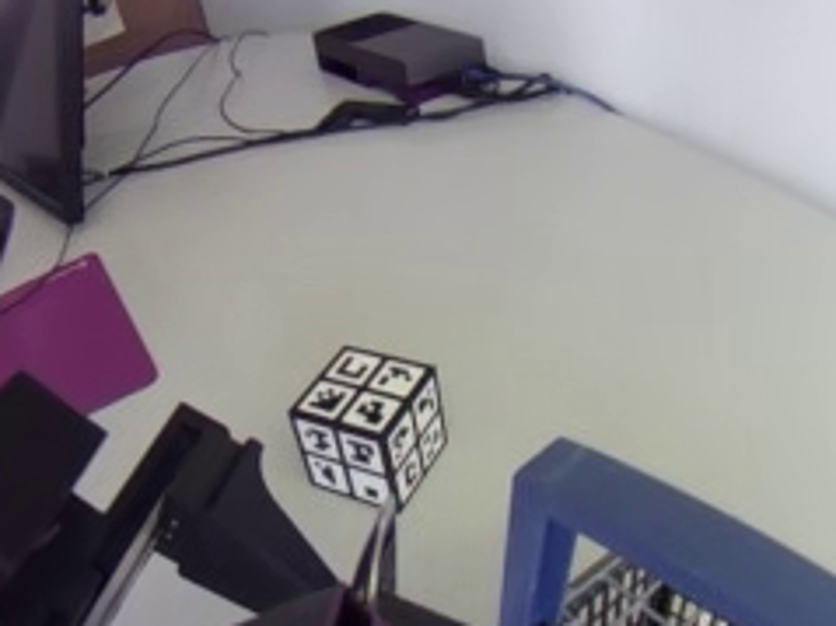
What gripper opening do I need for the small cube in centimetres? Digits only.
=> 9.1
